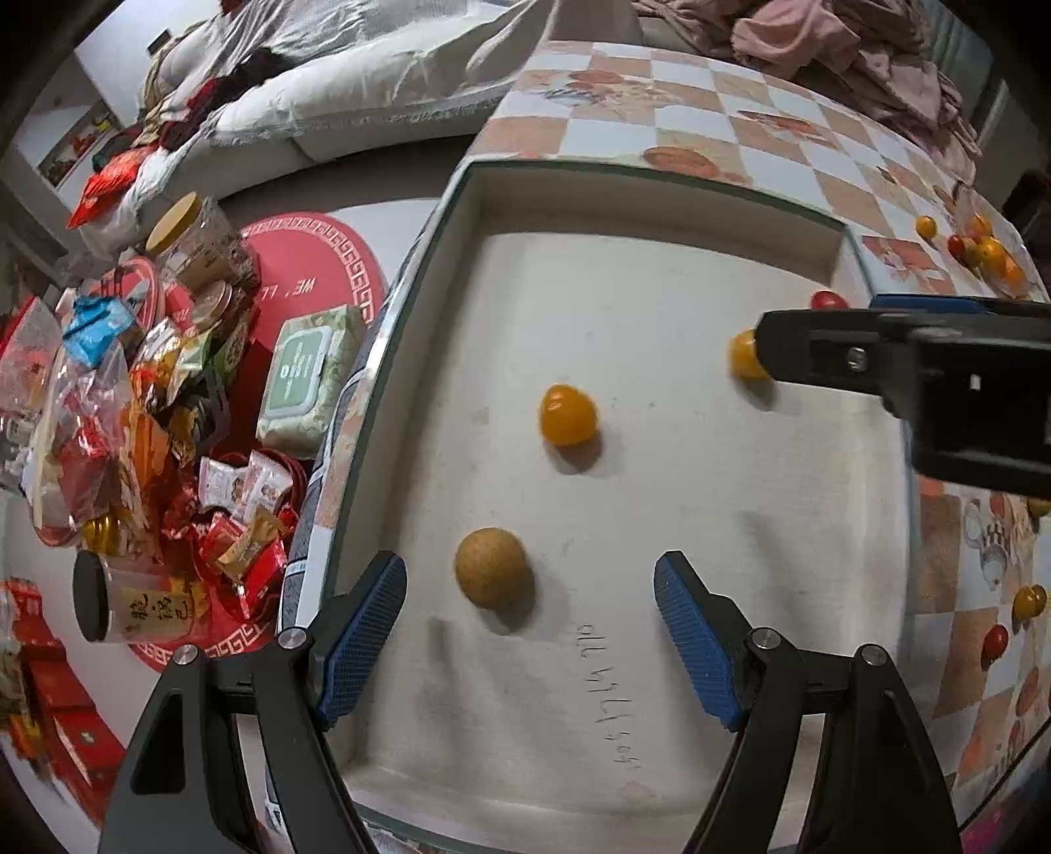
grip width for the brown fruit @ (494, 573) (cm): 2.3
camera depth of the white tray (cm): 17.6
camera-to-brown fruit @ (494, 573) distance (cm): 12.0
